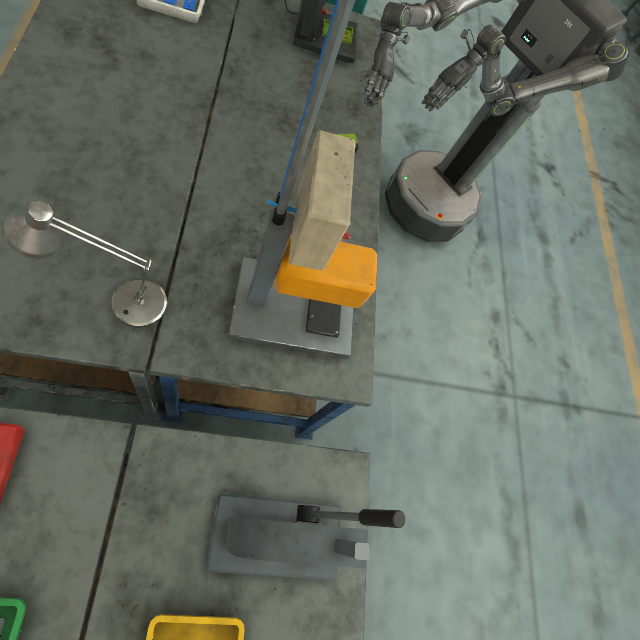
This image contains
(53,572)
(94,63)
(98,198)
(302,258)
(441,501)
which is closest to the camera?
(302,258)

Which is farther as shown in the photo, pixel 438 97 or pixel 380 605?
pixel 380 605

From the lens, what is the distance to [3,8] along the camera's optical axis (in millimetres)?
2833

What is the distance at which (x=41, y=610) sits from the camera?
113.5cm

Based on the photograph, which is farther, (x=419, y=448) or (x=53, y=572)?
(x=419, y=448)

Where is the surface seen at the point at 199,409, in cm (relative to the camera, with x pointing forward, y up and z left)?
(206.7, -40.5, 54.5)

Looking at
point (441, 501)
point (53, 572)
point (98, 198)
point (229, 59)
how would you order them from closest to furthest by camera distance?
point (53, 572)
point (98, 198)
point (229, 59)
point (441, 501)

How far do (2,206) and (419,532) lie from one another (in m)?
2.251

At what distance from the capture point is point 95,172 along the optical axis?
1.628 m

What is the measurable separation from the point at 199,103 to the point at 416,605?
96.30 inches

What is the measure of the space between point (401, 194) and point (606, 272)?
5.768 ft

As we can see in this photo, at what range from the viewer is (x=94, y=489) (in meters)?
1.262

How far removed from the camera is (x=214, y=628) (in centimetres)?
121.1

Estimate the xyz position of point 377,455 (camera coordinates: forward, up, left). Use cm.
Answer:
(238.7, -70.7, -30.0)

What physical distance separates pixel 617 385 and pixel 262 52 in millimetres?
2896

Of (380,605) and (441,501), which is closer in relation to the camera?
(380,605)

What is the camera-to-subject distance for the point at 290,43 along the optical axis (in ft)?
7.044

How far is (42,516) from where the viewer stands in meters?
1.208

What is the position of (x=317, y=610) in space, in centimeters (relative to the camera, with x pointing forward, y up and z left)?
(129.4, -82.2, 0.7)

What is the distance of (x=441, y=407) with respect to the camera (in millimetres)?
2590

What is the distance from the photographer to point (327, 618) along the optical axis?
1293 millimetres

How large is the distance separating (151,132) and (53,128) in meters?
0.333

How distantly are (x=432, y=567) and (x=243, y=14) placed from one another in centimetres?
279.9
